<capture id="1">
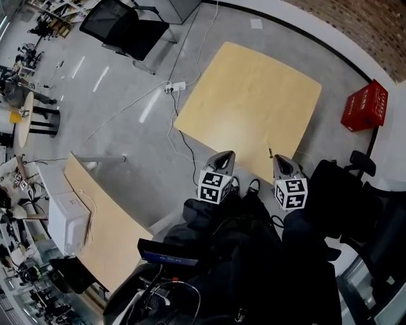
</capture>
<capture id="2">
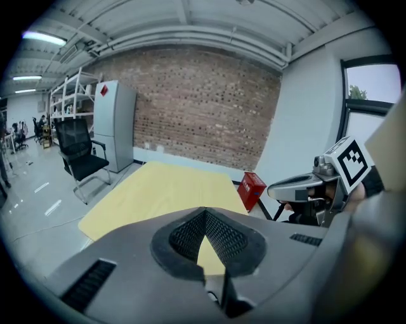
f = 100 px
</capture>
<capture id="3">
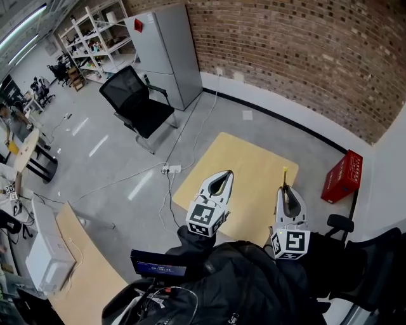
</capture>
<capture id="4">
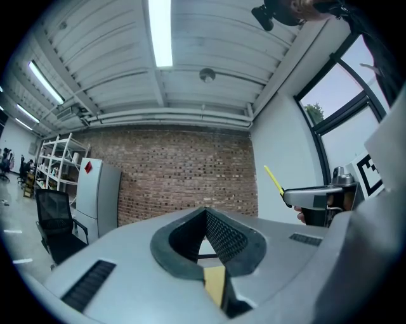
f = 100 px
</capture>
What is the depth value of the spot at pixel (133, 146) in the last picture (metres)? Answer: 1.61
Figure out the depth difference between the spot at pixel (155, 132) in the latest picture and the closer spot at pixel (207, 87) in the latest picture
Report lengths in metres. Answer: 0.35
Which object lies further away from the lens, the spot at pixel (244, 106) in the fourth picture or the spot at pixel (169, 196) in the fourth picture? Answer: spot at pixel (244, 106) in the fourth picture
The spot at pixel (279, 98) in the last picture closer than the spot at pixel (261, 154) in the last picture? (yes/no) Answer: yes
